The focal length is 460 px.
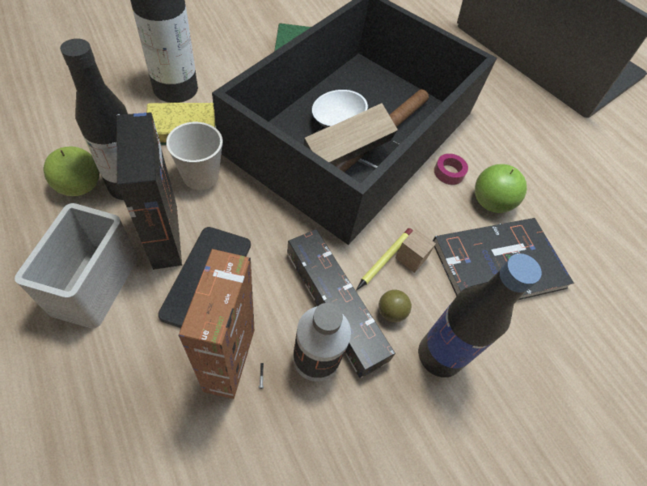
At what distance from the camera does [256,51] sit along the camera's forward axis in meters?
0.886

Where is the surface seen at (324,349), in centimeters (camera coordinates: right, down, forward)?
(0.1, 11.1, 48.6)

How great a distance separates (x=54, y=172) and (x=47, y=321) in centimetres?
19.7

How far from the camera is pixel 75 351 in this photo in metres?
0.556

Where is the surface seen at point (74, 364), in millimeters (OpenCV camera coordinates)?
(-293, 143, 548)

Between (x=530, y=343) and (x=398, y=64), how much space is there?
1.790 feet

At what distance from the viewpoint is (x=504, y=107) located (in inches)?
34.49

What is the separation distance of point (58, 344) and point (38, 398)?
0.064 metres

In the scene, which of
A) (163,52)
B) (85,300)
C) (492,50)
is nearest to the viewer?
(85,300)

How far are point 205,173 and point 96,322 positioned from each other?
0.244 metres

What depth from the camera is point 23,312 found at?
22.59 inches

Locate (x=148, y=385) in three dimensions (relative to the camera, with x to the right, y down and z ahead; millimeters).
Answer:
(-205, 166, 544)

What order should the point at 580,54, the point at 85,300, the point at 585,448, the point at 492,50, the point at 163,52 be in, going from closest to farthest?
the point at 85,300 < the point at 585,448 < the point at 163,52 < the point at 580,54 < the point at 492,50

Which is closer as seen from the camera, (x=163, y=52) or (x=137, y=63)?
(x=163, y=52)

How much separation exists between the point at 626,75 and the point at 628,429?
72.6 cm

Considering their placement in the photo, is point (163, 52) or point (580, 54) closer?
point (163, 52)

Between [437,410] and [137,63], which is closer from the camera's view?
[437,410]

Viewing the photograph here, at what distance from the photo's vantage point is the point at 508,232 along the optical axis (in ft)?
2.287

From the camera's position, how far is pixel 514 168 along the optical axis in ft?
2.294

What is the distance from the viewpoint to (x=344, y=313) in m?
0.579

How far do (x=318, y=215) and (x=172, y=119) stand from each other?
28.3 centimetres

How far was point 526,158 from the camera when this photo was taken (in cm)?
81.0

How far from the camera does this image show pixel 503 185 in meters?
0.683
